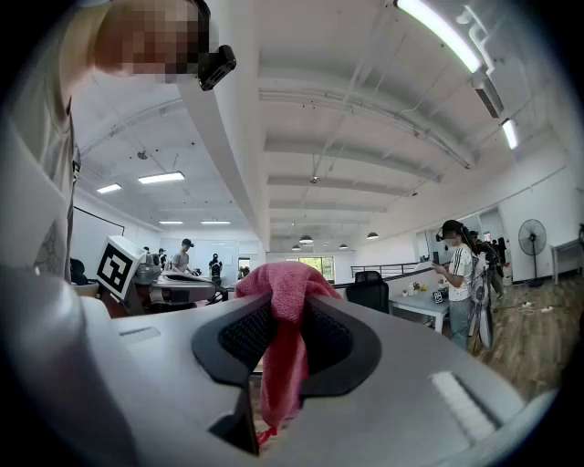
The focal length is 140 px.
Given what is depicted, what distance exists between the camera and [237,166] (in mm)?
1224

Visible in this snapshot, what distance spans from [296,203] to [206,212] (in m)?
3.936

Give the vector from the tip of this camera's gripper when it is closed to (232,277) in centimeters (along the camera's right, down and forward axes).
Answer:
(-246.6, 198.1, 527.5)

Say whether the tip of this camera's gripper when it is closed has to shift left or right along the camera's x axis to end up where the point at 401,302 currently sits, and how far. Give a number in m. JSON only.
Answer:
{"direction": "right", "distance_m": 1.283}

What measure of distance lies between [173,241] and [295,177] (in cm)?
591.0

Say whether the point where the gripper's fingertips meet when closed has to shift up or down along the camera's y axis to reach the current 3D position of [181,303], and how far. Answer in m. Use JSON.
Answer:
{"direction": "down", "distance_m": 0.046}

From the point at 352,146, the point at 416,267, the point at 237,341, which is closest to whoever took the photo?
the point at 237,341

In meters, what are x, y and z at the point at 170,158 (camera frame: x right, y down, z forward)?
(-2.916, -1.725, 2.469)

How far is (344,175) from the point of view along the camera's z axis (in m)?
3.848

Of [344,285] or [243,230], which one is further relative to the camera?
[243,230]

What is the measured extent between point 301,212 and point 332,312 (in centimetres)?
591.9

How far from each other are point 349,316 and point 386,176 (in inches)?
198.28

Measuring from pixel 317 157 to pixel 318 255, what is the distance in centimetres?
471.0

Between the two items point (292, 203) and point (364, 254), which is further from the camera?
point (364, 254)

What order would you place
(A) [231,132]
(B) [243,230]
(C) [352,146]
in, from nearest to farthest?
(A) [231,132], (C) [352,146], (B) [243,230]

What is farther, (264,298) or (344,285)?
(344,285)

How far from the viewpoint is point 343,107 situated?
1.618 metres

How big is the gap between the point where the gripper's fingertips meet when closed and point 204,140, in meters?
1.239

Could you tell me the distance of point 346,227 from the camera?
7024mm

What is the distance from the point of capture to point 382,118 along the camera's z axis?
1626 millimetres

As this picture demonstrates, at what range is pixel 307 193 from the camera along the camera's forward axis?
479.2cm

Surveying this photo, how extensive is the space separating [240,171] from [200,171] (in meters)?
2.830

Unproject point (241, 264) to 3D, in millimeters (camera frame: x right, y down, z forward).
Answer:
(-2155, 1502, 5709)

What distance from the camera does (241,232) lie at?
5.963 meters

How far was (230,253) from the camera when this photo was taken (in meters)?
5.646

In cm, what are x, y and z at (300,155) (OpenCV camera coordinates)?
(23.3, -177.8, 307.1)

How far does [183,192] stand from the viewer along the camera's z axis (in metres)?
4.065
